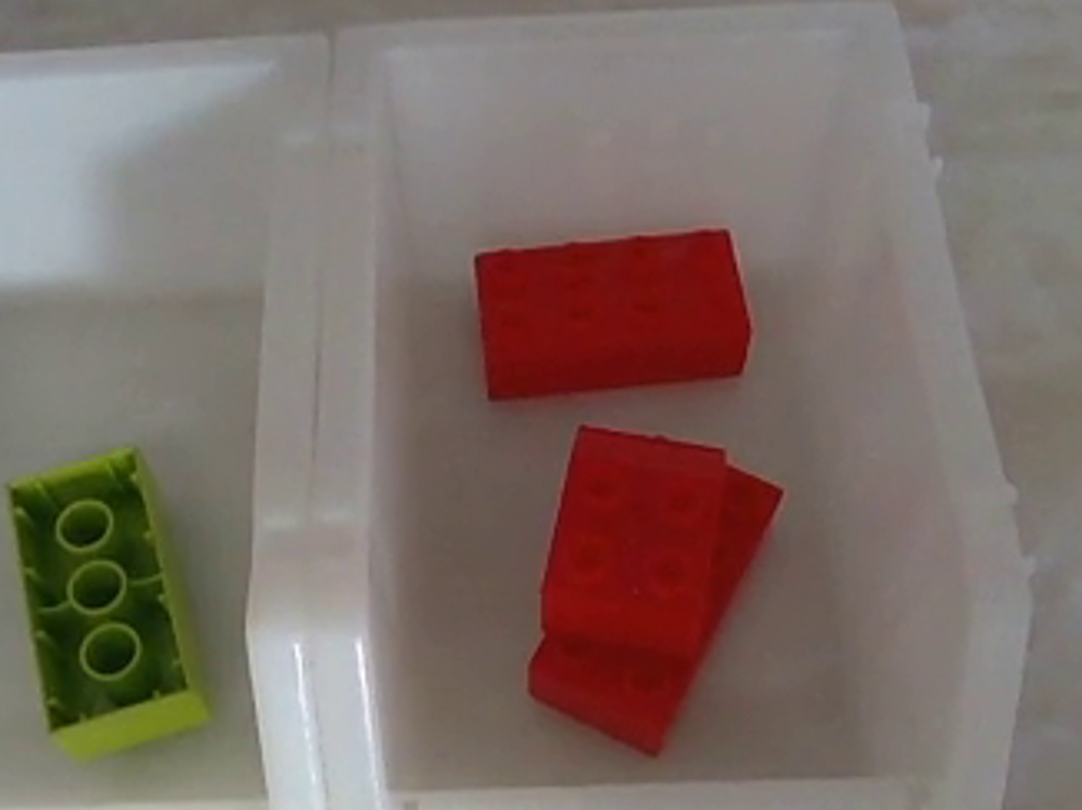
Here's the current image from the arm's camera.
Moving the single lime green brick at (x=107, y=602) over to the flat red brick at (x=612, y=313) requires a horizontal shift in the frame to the right.
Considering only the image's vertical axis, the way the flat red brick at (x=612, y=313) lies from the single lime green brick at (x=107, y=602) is up.
